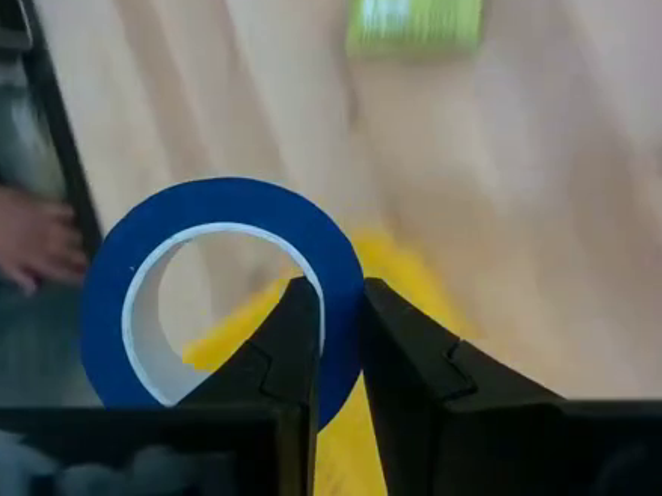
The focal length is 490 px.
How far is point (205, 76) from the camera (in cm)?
25.7
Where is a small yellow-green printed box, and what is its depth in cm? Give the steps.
Location: (415, 8)
Opposite edges: (348, 18), (481, 4)
Apparent span = √((481 - 348)² + (18 - 4)²) = 134 px
Real span ≈ 5.3 cm
Depth = focal length × real span / apparent span = 490 × 5.3 / 134 = 19.4 cm
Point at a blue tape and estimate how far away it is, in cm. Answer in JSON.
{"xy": [228, 204], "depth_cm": 10.1}
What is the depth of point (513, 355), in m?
0.199
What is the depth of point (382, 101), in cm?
21.2
